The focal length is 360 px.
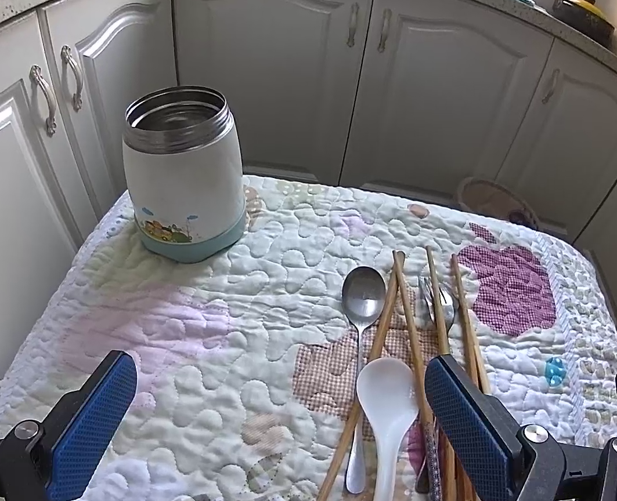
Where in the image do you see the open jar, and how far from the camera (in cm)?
[184,173], 24.3 cm

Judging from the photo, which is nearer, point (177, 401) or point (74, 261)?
point (177, 401)

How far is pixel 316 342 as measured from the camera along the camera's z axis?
268 millimetres

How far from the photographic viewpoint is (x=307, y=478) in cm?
19.9

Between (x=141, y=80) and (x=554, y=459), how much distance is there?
2.661 feet

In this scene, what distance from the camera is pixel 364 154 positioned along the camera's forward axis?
95.7cm

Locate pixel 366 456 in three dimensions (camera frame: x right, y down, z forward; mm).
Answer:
(43, 141, 215)

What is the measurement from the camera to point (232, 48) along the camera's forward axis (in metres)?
0.750

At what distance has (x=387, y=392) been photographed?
244 millimetres

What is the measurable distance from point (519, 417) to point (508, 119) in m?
0.825

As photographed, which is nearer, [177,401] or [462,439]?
[462,439]

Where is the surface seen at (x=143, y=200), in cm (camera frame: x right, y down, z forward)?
(-13.0, -4.0, 26.0)

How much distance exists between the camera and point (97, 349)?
233mm

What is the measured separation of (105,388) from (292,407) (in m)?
0.172

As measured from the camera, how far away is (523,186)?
0.951m

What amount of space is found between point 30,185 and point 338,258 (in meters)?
0.413

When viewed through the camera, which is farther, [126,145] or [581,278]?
[581,278]

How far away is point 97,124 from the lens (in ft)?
1.681
